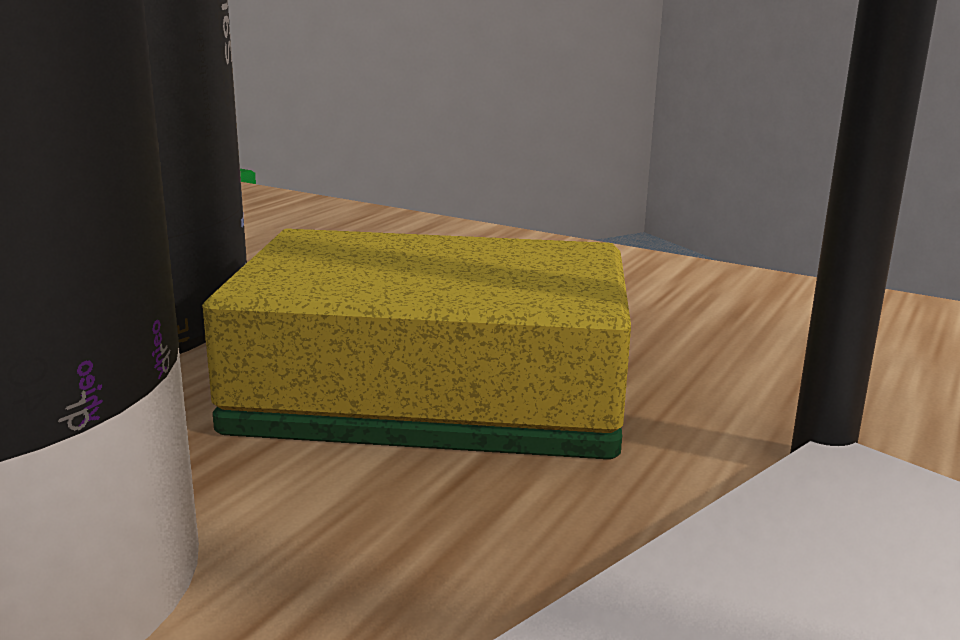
(1) How far away from the viewer does the sponge at (x=424, y=343) sit?
Solution: 203 millimeters
(2) How far off is the surface at (x=799, y=22) from whoever took this picture?
Solution: 2910 millimeters
(3) What is the direct line distance between the sponge at (x=424, y=343) and the surface at (x=606, y=603)?
Solution: 74 millimeters
(4) Pick the farther one: the surface at (x=896, y=190) or the surface at (x=606, y=603).
Solution: the surface at (x=896, y=190)
(5) For this photo, is the surface at (x=117, y=265) or the surface at (x=250, y=487) closer to the camera?
Solution: the surface at (x=117, y=265)
(6) how far is it the surface at (x=155, y=497) to the surface at (x=896, y=190)
Solution: 145 millimeters
